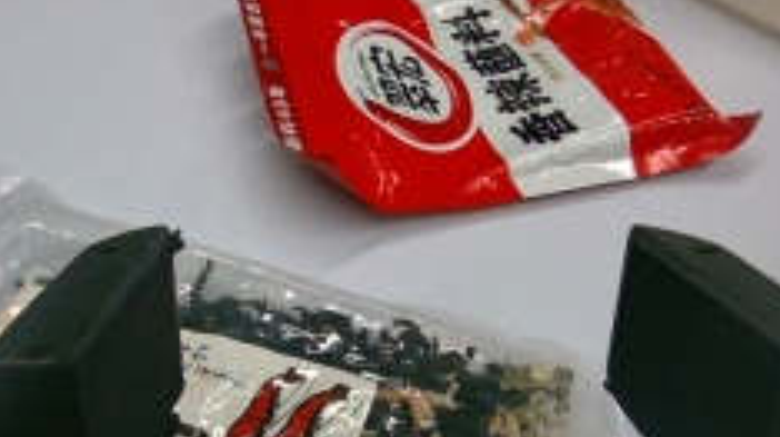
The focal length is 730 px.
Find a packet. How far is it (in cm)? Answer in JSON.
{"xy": [468, 101], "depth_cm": 33.8}
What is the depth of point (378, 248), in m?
0.28
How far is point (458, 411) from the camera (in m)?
0.22
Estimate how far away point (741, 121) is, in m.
0.33
